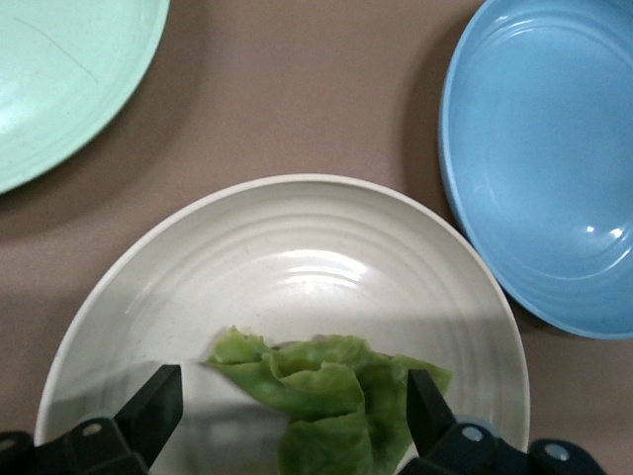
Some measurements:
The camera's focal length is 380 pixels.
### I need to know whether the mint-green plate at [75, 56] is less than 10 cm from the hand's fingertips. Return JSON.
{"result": false}

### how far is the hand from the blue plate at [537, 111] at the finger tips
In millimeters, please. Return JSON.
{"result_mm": 198}

